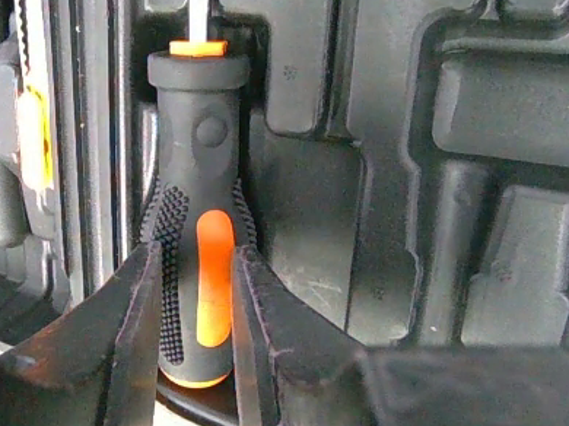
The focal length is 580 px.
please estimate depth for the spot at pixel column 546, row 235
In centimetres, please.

It's about 12.2 centimetres away.

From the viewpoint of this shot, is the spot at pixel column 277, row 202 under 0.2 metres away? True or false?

true

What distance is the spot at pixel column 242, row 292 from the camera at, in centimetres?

12.0 centimetres.

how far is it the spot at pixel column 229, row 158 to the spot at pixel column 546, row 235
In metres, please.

Best guess: 0.070 metres.

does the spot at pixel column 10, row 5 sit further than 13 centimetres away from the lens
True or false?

true

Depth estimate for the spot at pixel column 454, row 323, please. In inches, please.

5.4 inches.

